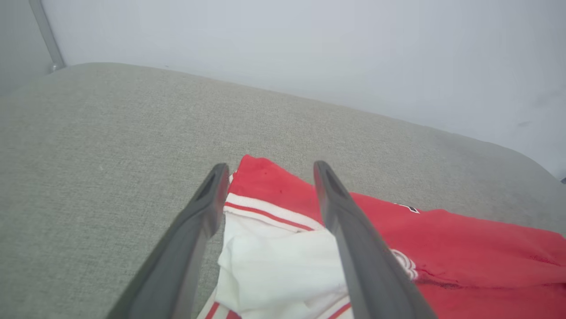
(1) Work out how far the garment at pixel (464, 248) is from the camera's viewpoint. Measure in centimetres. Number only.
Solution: 22.6
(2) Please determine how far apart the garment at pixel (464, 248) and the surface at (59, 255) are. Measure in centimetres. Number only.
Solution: 37.0
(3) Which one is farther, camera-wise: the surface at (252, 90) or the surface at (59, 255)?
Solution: surface at (252, 90)
